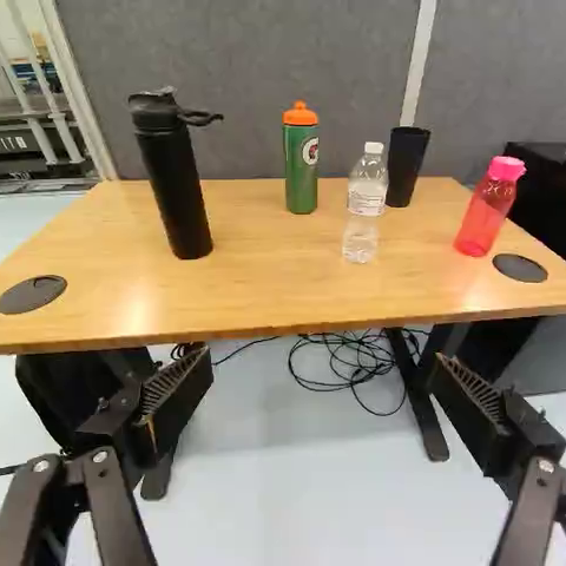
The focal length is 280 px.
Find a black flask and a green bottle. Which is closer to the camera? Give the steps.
Black flask: at (175, 190), depth: about 44.0 cm
Green bottle: at (301, 172), depth: about 61.6 cm
Depths: 44.0 < 61.6
Closer: black flask
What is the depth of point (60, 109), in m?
2.108
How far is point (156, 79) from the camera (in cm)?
69.7
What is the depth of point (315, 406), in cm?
105.9
